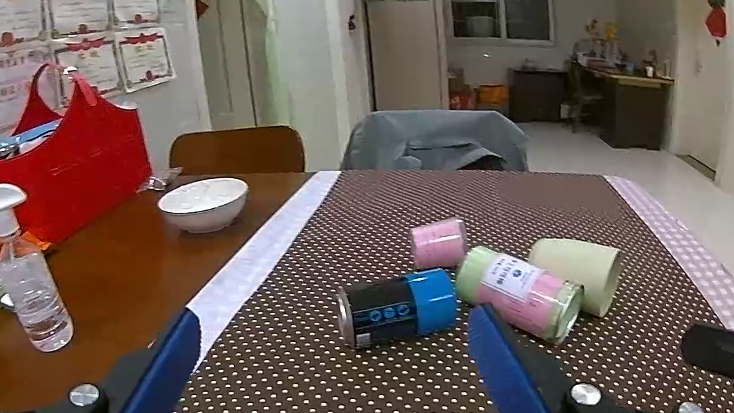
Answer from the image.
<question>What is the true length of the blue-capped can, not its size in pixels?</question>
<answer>About 4.7 inches</answer>
